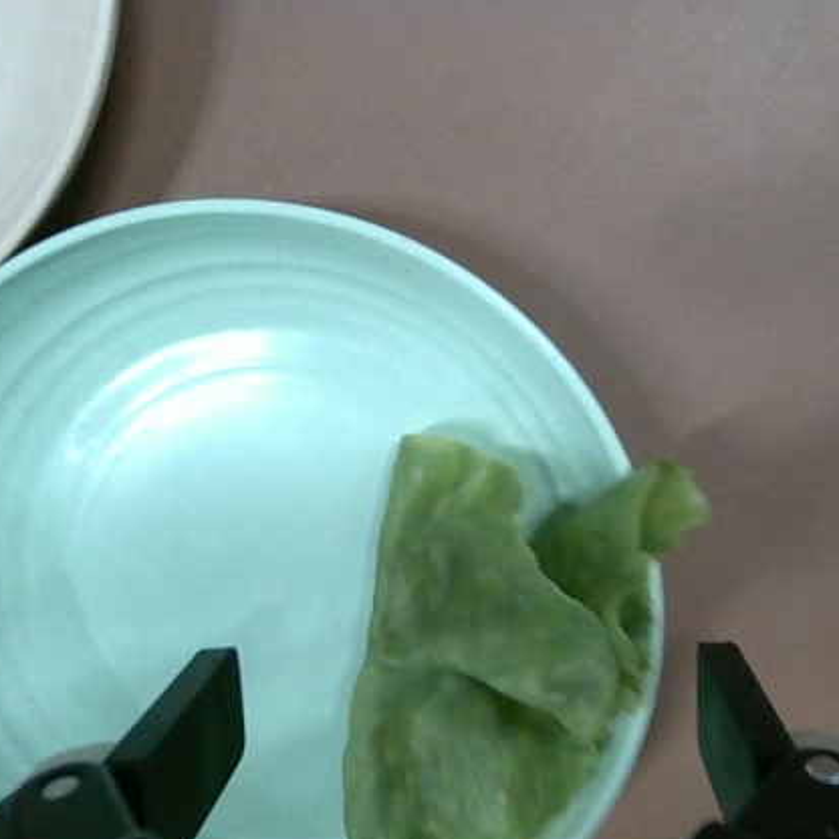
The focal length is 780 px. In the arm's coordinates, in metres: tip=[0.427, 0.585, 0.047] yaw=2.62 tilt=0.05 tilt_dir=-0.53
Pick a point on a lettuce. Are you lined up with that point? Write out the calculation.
Lettuce: pixel (501, 662)
Going straight down, the gripper lands at: (475, 642)
Error right in the picture ≈ 0.006 m
Error up in the picture ≈ -0.004 m
Picture right, in the arm's axes = (cos(yaw), sin(yaw)) = (cos(2.62), sin(2.62)) = (-0.867, 0.498)
Picture up, in the arm's axes = (-sin(yaw), cos(yaw)) = (-0.498, -0.867)
Move = error right × picture right + error up × picture up = 0.006 × (-0.867, 0.498) + (-0.004) × (-0.498, -0.867) = (-0.003, 0.006) m
Goal = tip + move = (0.427, 0.585) + (-0.003, 0.006) = (0.424, 0.591) m
Distance to move = √((-0.003)² + 0.006²) = 0.007 m
Lined up (within 0.02 m)? 0.007 < 0.02, so yes
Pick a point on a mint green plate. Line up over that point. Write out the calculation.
Mint green plate: pixel (138, 493)
Going straight down, the gripper lands at: (475, 642)
Error right in the picture ≈ -0.092 m
Error up in the picture ≈ 0.023 m
Picture right, in the arm's axes = (cos(yaw), sin(yaw)) = (cos(2.62), sin(2.62)) = (-0.867, 0.498)
Picture up, in the arm's axes = (-sin(yaw), cos(yaw)) = (-0.498, -0.867)
Move = error right × picture right + error up × picture up = -0.092 × (-0.867, 0.498) + 0.023 × (-0.498, -0.867) = (0.068, -0.066) m
Goal = tip + move = (0.427, 0.585) + (0.068, -0.066) = (0.495, 0.519) m
Distance to move = √(0.068² + (-0.066)²) = 0.095 m
Lined up to begin with (within 0.02 m)? 0.095 ≥ 0.02, so no
